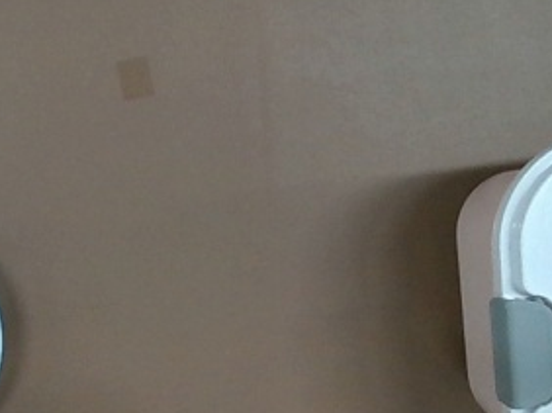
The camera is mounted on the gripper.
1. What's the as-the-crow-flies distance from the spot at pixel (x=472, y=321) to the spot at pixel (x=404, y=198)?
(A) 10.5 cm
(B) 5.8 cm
(A) 10.5 cm
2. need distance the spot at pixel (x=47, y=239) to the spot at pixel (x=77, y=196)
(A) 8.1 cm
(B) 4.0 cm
(B) 4.0 cm
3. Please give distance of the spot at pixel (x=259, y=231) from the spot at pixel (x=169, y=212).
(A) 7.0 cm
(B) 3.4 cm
(A) 7.0 cm
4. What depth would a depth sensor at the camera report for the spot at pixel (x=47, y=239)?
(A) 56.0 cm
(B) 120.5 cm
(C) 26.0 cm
(A) 56.0 cm
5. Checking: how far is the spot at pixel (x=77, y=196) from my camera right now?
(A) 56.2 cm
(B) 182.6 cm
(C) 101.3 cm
(A) 56.2 cm
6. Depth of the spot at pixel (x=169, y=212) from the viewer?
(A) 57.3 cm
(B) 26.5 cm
(A) 57.3 cm
